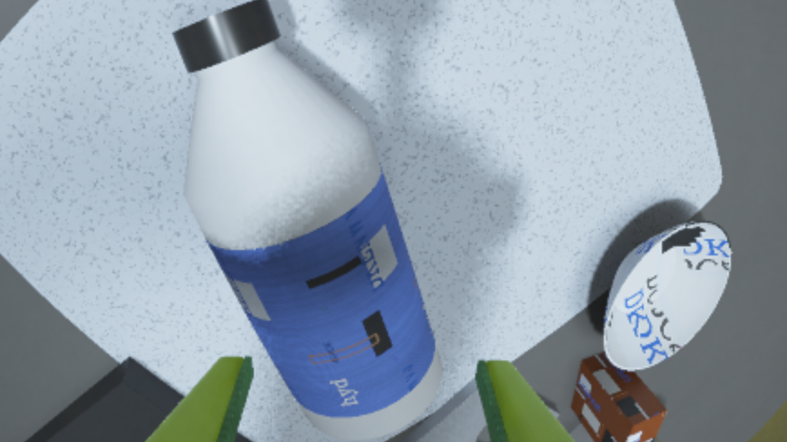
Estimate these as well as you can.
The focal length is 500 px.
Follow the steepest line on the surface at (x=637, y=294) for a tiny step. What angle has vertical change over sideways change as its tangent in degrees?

0 degrees.

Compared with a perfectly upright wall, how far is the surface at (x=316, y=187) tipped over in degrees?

71 degrees.

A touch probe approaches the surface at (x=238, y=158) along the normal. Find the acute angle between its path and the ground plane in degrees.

56 degrees.

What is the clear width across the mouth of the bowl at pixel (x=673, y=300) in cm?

9 cm.

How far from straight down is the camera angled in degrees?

29 degrees.

